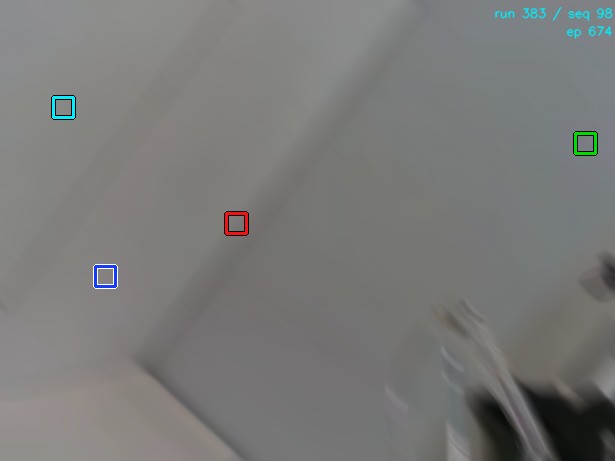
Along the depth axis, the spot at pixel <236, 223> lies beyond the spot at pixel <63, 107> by 41.9 cm.
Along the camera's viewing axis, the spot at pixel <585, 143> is 78.7 cm out.
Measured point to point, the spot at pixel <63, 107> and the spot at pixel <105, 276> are 24.9 cm apart.
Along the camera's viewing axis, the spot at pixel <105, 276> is 62.0 cm out.
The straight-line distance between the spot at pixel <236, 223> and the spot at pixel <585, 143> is 48.5 cm.
